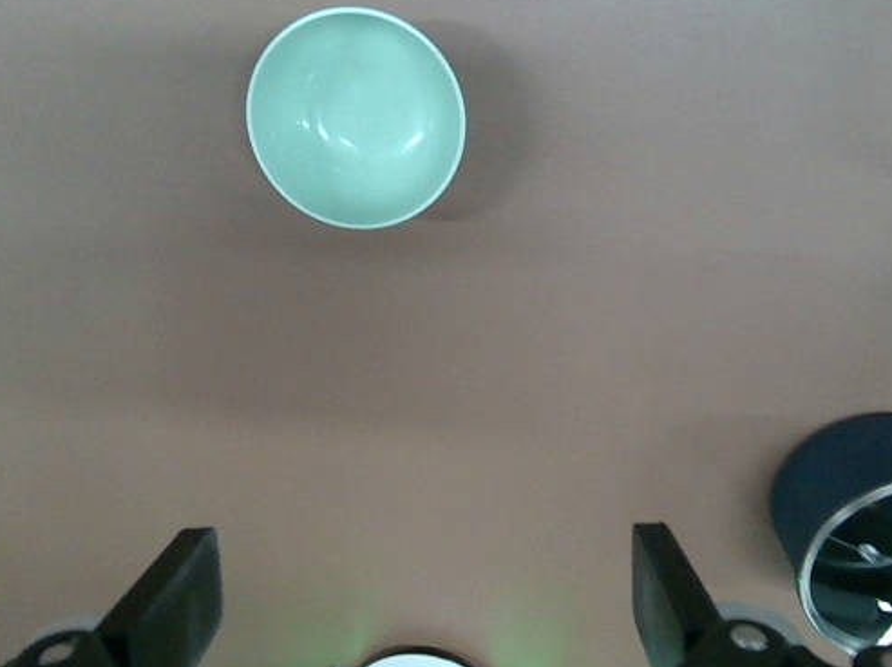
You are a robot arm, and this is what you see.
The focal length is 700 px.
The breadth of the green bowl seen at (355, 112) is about 5.3 inches.
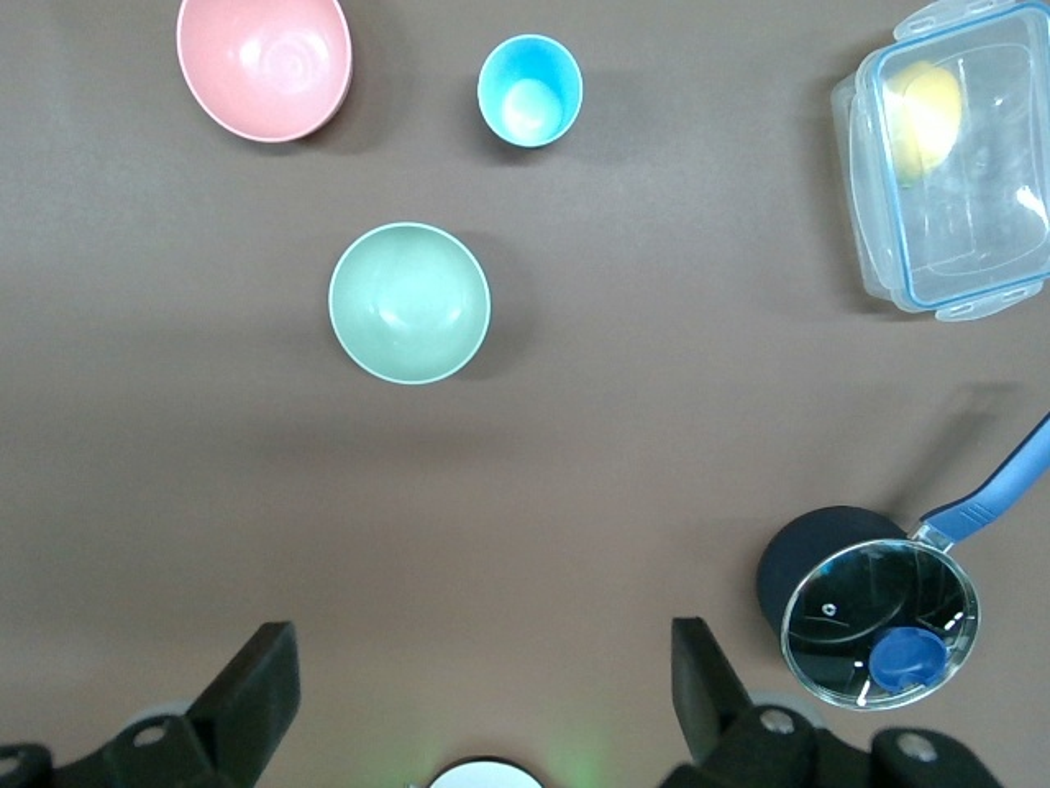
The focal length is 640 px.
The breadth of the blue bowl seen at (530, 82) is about 3.3 inches.
